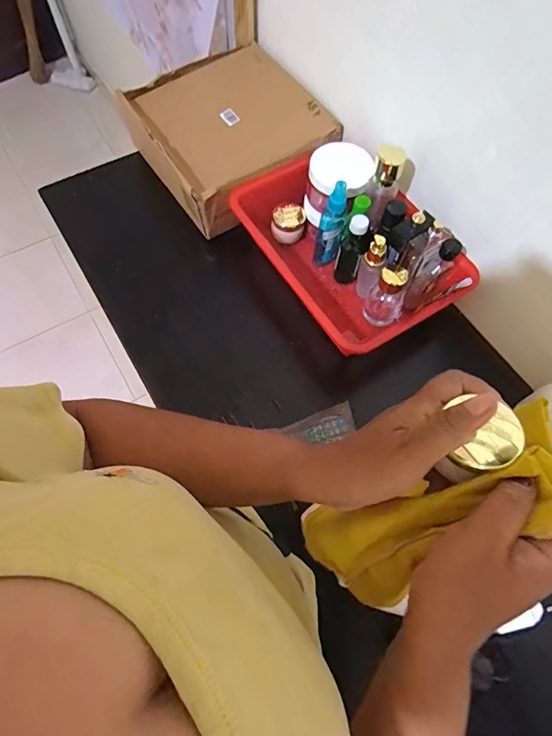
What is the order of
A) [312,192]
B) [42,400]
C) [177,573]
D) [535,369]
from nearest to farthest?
[177,573], [42,400], [535,369], [312,192]

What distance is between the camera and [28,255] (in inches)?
65.26

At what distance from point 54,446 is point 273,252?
488 mm

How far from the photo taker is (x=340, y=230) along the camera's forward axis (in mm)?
598

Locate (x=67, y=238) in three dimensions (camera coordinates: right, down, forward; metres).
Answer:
(-0.356, -0.222, 0.720)

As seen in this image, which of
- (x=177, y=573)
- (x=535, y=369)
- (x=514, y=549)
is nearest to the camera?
(x=177, y=573)

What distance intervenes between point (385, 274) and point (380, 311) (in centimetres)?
7.8

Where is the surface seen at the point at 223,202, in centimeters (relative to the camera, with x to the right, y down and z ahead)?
(-7.8, -24.5, 62.1)

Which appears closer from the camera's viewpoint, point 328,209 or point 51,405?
point 51,405

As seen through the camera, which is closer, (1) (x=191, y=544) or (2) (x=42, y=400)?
(1) (x=191, y=544)

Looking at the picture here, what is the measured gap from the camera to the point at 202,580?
201mm

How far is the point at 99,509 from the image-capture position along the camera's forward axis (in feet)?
0.637

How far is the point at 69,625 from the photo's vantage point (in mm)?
152

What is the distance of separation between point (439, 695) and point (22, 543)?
233mm

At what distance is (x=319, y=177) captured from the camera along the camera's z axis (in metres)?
0.596

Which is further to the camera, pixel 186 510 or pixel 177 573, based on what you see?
pixel 186 510

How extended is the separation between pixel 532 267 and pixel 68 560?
1.831ft

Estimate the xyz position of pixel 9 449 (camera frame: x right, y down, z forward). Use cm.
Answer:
(-14.4, 4.4, 22.7)

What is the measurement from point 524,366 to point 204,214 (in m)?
0.495

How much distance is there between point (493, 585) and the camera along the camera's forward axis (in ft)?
0.744

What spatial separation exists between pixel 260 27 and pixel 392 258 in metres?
0.537

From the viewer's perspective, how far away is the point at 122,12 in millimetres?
1088

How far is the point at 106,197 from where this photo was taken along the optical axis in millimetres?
723
